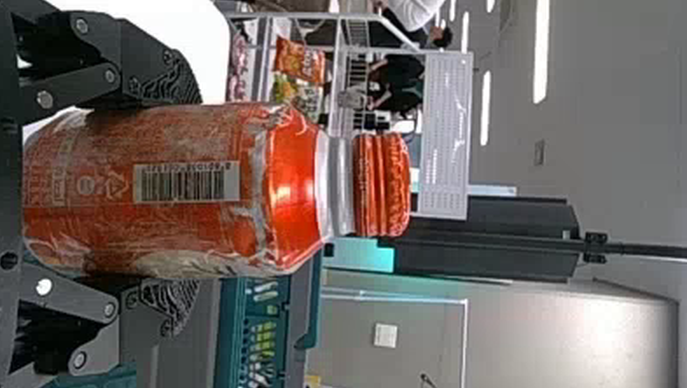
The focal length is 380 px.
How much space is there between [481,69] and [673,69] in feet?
15.358

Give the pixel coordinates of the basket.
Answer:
(306, 325)

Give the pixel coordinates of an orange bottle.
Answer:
(292, 189)

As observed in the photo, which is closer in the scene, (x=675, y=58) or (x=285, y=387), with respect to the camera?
(x=285, y=387)

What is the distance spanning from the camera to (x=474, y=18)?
7.034 meters

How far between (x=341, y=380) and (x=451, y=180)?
142.8cm

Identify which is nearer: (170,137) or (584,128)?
(170,137)

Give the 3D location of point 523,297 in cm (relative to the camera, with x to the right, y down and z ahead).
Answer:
(101.2, 58.5, 213.2)

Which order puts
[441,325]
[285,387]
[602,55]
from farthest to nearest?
[602,55], [441,325], [285,387]

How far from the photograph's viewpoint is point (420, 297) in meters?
2.041

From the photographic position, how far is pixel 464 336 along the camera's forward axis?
6.692 feet

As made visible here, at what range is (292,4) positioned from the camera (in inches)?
80.58

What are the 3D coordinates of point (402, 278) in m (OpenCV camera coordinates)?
(0.349, 0.499, 2.236)

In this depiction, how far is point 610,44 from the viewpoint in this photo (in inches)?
116.78

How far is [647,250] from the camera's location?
1.378m

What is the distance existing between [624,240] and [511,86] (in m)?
3.240

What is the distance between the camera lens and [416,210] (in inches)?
60.48

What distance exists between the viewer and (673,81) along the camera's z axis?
7.465ft

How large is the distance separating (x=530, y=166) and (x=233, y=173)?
4649 millimetres
